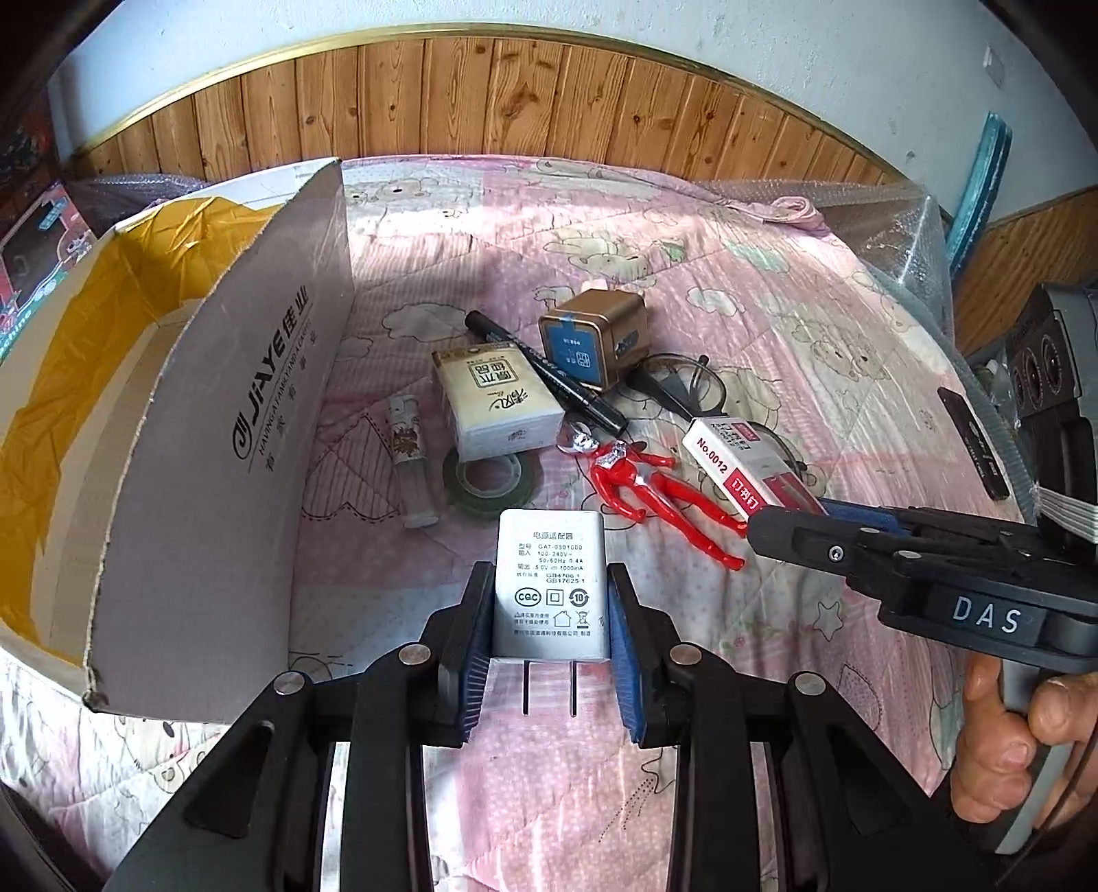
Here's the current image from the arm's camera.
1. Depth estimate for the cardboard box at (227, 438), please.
4.7 in
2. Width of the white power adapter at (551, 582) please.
1.2 in
